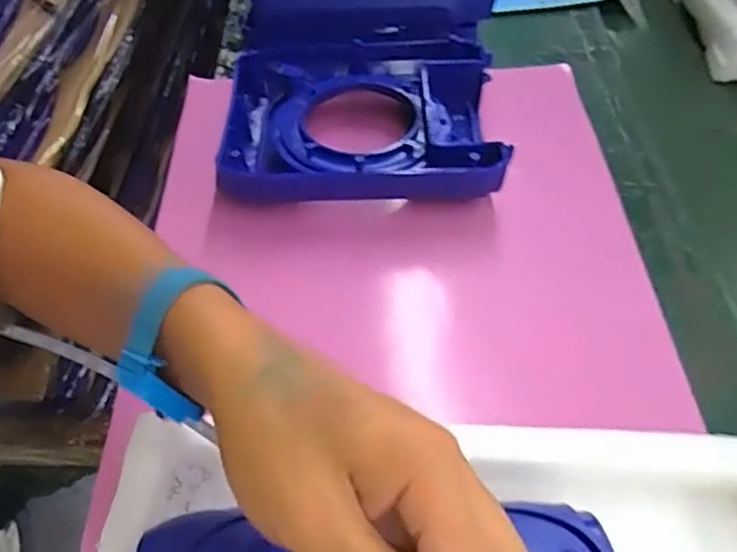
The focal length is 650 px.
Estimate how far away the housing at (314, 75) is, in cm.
54.9
